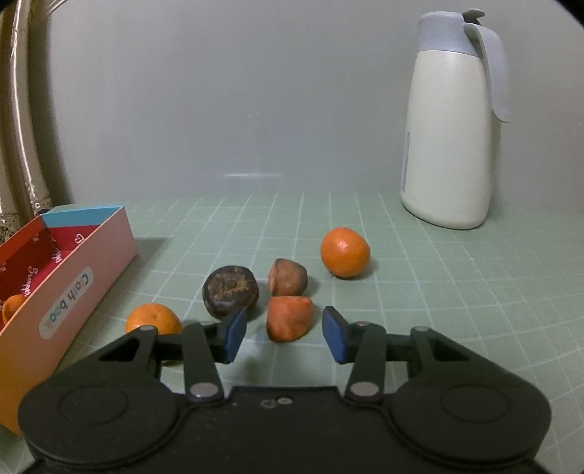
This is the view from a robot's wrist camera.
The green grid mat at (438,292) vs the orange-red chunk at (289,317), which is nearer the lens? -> orange-red chunk
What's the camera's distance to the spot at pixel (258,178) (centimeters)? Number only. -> 43.4
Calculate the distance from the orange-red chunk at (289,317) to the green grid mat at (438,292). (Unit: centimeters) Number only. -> 12.8
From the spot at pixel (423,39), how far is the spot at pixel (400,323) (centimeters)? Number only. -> 30.5
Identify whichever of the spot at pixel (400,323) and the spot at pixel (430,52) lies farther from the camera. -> spot at pixel (430,52)
